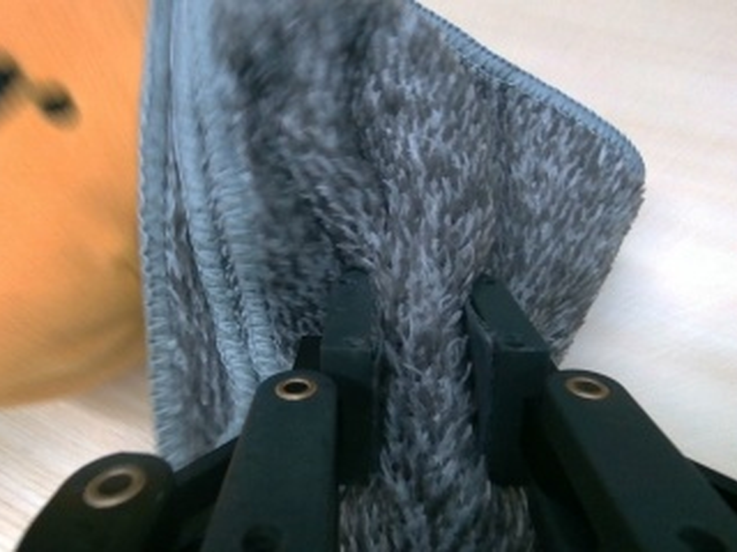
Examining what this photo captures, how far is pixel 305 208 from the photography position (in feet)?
0.308

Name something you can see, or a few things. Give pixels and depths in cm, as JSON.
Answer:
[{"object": "grey cloth", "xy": [390, 217], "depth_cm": 9.1}]

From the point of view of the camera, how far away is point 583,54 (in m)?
0.189

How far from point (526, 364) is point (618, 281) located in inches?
3.83

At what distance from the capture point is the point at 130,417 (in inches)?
6.08

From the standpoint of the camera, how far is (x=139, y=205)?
0.292ft

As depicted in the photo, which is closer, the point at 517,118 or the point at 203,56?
the point at 203,56

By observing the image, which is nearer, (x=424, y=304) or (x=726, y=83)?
(x=424, y=304)

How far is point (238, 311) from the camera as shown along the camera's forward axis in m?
0.091

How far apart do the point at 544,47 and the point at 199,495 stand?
0.196 metres

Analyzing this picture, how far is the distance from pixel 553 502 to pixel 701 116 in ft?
0.540

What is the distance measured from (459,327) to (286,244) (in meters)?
0.035

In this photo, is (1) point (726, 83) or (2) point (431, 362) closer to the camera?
(2) point (431, 362)

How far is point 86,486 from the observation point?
0.187ft

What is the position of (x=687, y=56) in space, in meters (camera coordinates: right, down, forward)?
(0.118, -0.081, 0.183)

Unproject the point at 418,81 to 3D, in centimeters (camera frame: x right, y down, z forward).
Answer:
(0.9, -3.7, 9.5)

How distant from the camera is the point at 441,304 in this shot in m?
0.085

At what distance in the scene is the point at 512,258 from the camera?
0.358ft
